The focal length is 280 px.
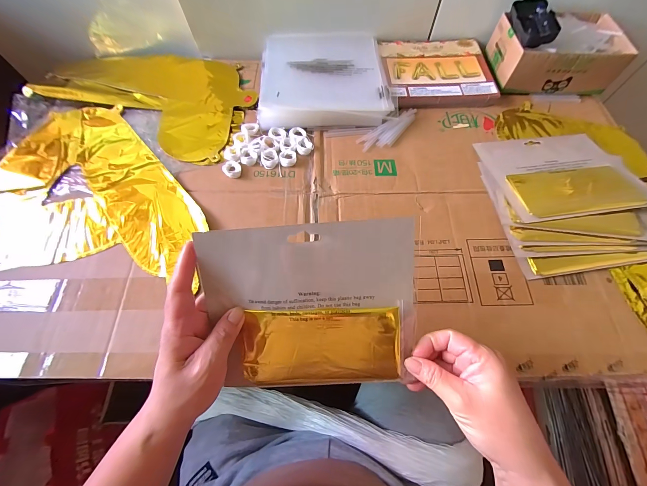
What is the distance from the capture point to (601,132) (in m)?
0.470

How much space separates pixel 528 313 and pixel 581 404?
35.7 cm

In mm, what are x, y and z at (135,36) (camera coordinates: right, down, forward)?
(-425, -467, 627)

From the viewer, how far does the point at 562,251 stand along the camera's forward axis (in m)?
0.360

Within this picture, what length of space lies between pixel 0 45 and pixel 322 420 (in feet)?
3.738

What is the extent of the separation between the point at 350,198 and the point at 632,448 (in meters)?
0.744

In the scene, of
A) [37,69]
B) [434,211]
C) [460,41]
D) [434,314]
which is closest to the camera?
[434,314]

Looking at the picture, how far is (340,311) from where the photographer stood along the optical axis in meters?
0.254

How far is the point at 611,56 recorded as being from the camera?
440 mm

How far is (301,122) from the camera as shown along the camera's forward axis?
466 millimetres

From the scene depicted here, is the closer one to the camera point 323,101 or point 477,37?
point 323,101

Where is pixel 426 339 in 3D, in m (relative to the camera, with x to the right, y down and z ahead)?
(0.100, 0.094, 0.270)

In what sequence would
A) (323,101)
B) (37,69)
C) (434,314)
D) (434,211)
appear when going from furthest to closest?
(37,69)
(323,101)
(434,211)
(434,314)

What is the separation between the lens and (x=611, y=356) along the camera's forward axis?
32.4cm

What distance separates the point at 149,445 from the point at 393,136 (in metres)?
0.485

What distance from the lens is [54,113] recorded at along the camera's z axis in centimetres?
51.3

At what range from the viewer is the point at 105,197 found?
41.8 centimetres

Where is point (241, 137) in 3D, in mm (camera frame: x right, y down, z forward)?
(-135, -173, 457)

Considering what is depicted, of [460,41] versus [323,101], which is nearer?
[323,101]

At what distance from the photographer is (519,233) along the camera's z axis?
36.6 centimetres

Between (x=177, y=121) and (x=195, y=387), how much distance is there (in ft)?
1.463

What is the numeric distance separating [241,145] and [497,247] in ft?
1.350

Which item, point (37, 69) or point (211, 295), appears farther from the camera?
point (37, 69)
